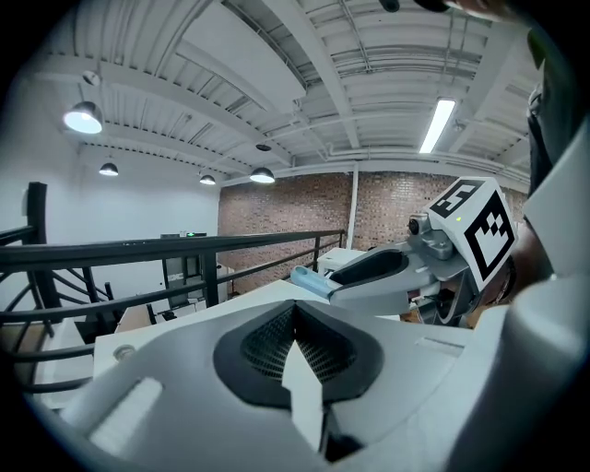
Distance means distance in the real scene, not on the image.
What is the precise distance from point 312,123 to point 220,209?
18.182 ft

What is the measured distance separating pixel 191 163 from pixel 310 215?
16.752ft

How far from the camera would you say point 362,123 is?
207.5 centimetres

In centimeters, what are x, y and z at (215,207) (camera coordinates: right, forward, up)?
(-374.1, 595.4, 121.3)

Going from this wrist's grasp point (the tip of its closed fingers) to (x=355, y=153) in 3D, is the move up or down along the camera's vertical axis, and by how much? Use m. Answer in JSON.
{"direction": "up", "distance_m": 1.769}

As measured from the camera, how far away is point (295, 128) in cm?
221.7

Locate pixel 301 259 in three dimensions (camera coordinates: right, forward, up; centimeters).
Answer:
(18.4, 379.3, -71.2)

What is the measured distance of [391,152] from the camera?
218.0 cm

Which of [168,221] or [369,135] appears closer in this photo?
[369,135]

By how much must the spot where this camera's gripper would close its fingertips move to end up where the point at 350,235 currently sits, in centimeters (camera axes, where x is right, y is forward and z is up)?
(124.8, 291.7, 1.3)

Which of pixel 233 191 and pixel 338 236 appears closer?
pixel 338 236

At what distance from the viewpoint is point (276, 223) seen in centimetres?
433.6

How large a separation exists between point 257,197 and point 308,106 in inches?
135.38

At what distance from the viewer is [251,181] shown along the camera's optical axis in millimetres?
5008

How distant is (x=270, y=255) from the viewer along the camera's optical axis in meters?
4.432

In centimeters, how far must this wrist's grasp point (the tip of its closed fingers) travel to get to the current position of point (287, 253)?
401.9

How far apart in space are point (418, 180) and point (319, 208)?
2440 mm

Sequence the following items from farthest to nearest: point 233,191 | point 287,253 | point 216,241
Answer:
point 233,191, point 287,253, point 216,241

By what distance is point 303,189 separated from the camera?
12.586 ft

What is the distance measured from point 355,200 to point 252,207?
3.550 m

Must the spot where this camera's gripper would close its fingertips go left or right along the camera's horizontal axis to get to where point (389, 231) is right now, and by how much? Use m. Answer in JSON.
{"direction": "right", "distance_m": 2.019}

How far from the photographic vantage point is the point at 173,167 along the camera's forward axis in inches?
153.28

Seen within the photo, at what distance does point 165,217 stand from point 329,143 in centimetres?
599.4

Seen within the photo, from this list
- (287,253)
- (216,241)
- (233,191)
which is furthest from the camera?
(233,191)

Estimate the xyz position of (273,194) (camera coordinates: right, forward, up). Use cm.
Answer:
(-71.4, 441.5, 129.7)

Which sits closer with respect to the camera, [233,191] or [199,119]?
[199,119]

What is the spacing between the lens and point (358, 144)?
2.400 meters
